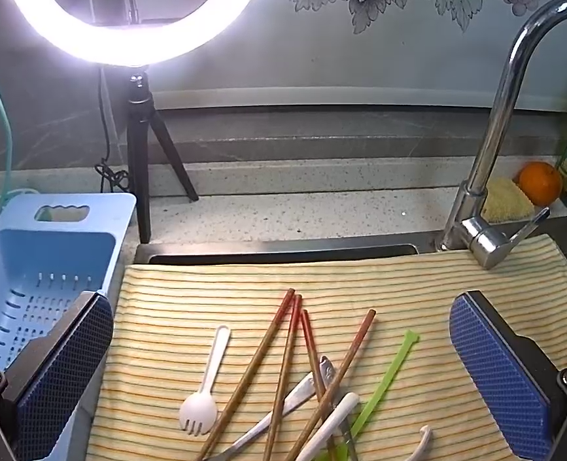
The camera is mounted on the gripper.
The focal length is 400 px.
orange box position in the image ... No orange box in view
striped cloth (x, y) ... 420,286
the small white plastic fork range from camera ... 32.9 centimeters
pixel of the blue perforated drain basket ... 28,299
